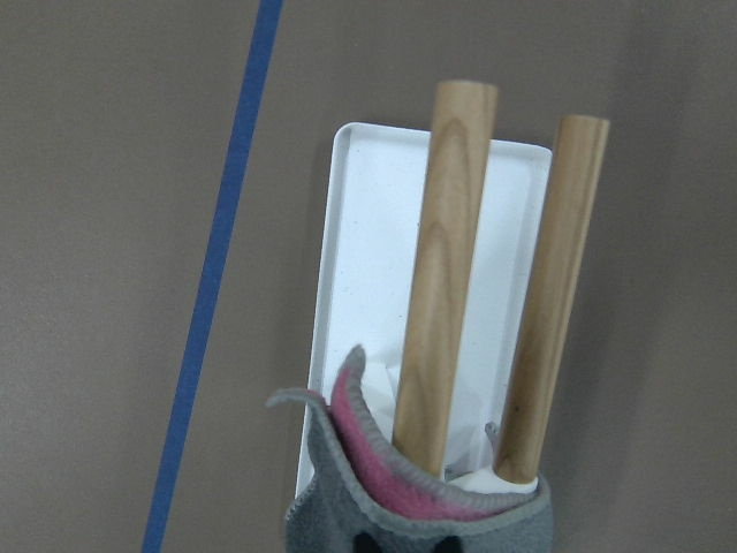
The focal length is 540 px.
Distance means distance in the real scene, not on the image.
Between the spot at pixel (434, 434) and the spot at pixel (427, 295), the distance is 42 mm.
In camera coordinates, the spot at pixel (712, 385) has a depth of 287 mm.
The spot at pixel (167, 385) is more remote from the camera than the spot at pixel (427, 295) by 128 mm.
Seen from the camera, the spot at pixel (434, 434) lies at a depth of 156 mm.
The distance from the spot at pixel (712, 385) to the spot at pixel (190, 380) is 277 mm.
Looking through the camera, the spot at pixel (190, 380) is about 275 mm away.
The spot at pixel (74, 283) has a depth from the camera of 263 mm.
